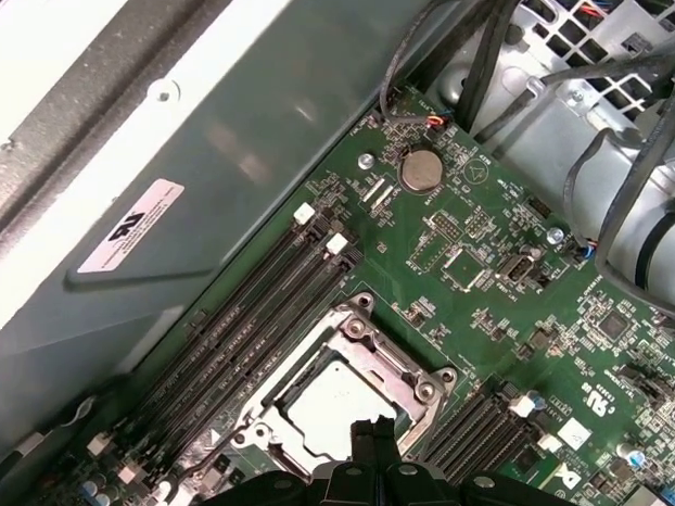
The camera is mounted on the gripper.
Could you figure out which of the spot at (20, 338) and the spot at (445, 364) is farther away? the spot at (445, 364)
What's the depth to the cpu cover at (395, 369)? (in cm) around 20.8 centimeters
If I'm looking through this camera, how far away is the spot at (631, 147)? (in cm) around 22.2 centimeters
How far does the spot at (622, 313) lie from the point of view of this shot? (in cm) around 21.1 centimeters
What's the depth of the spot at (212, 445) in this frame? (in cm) around 21.6 centimeters
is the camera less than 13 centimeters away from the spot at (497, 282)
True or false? false
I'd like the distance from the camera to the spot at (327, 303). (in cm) around 21.6 centimeters
